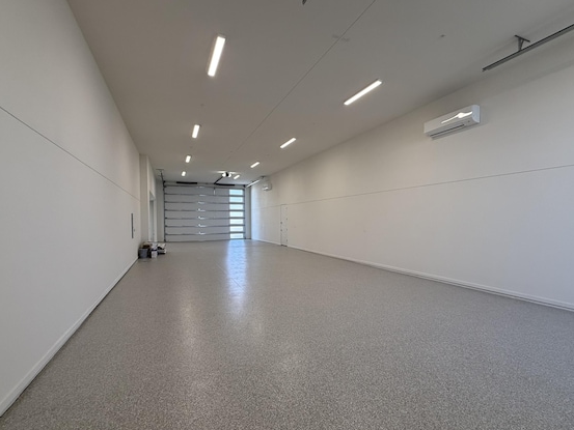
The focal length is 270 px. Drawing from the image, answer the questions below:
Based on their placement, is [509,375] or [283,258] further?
[283,258]

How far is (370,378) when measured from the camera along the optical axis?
219 centimetres

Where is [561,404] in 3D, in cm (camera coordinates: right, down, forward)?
(197, 137, 189)

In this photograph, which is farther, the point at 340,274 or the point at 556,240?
the point at 340,274

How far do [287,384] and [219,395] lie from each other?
20.5 inches

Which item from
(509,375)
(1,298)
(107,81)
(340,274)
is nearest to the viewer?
(1,298)

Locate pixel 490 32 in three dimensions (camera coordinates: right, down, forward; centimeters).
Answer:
(274, -245, 379)

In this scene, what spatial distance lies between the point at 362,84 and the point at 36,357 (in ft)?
19.0

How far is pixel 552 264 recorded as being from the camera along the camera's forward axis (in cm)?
405

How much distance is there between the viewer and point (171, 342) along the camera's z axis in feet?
9.44

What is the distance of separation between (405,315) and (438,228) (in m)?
2.83

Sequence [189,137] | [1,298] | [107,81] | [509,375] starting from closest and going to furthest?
[1,298] → [509,375] → [107,81] → [189,137]

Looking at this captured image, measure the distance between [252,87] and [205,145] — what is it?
435 cm

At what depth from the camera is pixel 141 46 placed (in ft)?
13.1

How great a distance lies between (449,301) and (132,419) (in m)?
4.48

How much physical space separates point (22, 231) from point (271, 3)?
3.35 metres

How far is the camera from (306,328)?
323 cm

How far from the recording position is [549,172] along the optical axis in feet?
13.5

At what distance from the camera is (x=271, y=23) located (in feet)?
11.7

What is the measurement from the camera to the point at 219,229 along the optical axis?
56.7 feet

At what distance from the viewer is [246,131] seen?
7669 mm

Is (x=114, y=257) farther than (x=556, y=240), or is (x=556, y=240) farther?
(x=114, y=257)

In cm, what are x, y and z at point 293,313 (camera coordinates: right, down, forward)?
(9, 139, 377)
